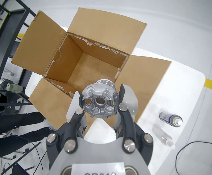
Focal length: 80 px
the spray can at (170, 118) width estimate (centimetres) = 4.1
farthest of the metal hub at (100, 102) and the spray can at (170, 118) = spray can
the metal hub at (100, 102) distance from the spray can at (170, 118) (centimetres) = 31.3
